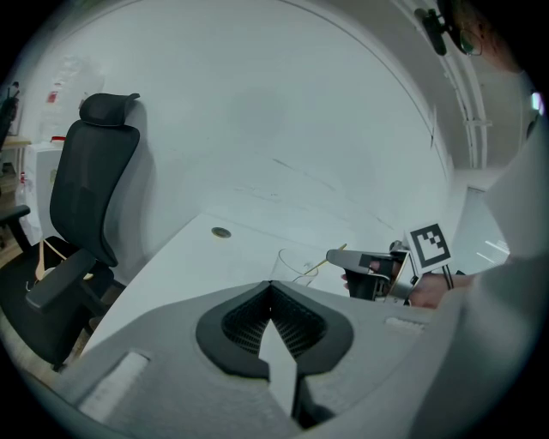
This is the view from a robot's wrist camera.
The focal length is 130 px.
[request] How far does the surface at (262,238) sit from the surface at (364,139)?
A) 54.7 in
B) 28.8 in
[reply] B)
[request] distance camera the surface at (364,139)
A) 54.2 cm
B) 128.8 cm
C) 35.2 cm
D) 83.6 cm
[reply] A)
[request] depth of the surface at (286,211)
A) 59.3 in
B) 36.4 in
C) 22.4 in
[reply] C)
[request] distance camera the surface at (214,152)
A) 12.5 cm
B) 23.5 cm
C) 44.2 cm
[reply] C)
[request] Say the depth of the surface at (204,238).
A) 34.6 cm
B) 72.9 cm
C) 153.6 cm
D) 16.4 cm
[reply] A)
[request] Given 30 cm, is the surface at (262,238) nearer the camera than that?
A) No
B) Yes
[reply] A)
